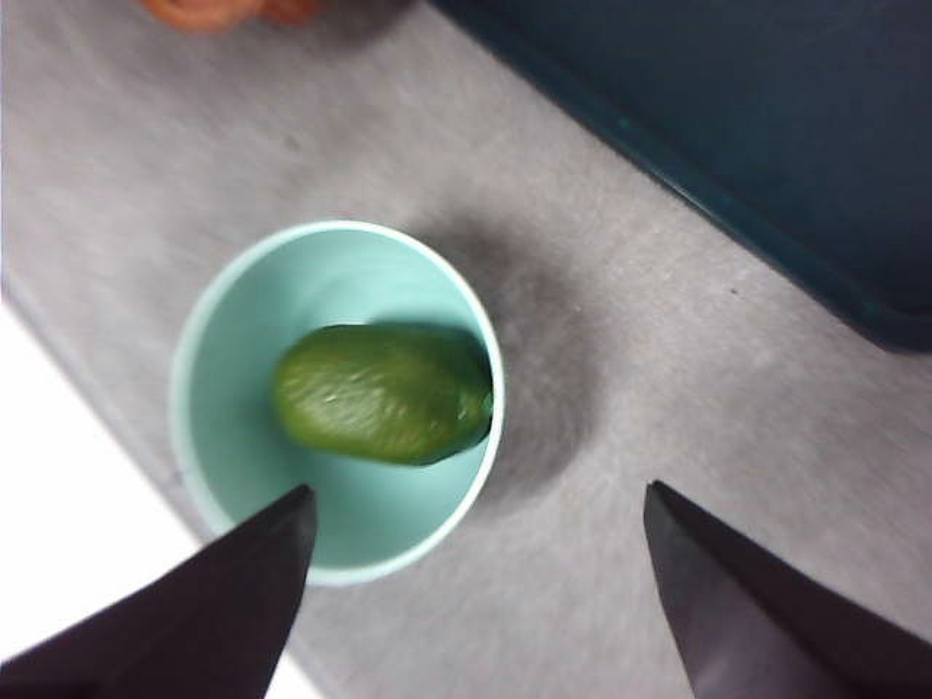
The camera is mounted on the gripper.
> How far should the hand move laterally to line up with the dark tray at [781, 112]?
108 millimeters right
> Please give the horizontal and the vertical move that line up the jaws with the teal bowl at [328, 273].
57 millimeters left; 9 millimeters up
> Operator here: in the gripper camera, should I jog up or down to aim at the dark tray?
up
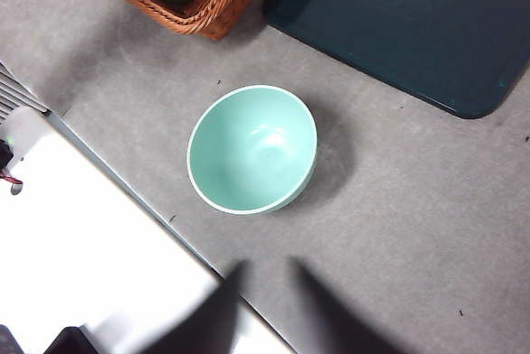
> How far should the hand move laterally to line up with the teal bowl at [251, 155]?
16 millimeters left
